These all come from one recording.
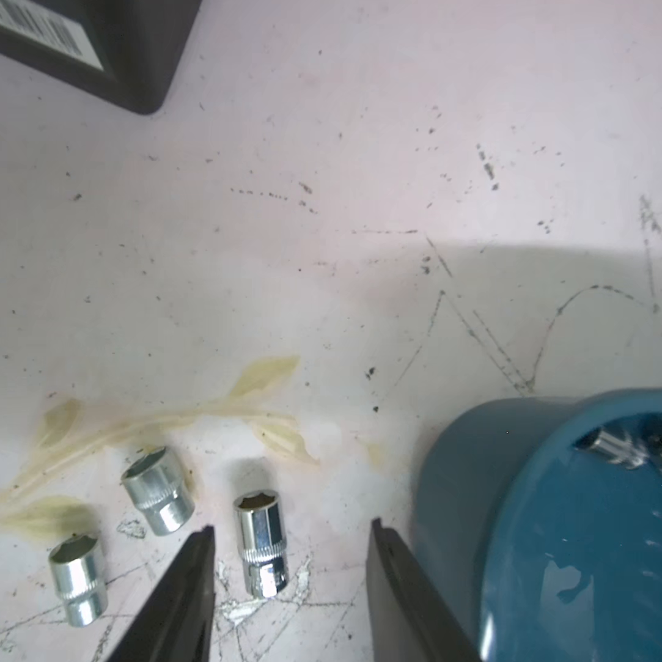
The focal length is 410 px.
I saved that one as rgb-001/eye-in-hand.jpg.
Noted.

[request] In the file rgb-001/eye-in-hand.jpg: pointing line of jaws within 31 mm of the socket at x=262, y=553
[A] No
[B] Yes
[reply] A
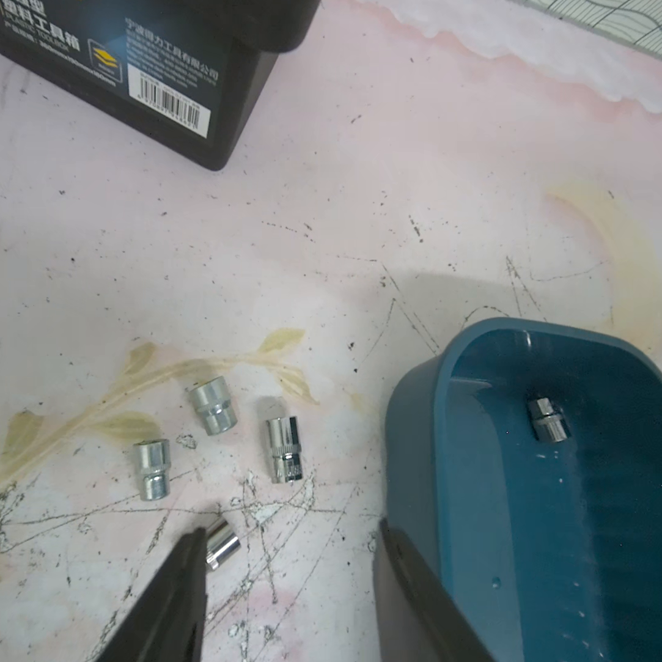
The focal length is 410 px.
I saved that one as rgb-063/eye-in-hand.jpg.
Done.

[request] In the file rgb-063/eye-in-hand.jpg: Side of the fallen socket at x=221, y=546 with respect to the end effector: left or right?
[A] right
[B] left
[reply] B
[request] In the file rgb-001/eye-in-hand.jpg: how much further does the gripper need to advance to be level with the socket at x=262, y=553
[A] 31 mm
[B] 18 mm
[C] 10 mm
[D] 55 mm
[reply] A
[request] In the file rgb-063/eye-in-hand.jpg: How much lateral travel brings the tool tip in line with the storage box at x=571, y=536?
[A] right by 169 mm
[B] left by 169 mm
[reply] A
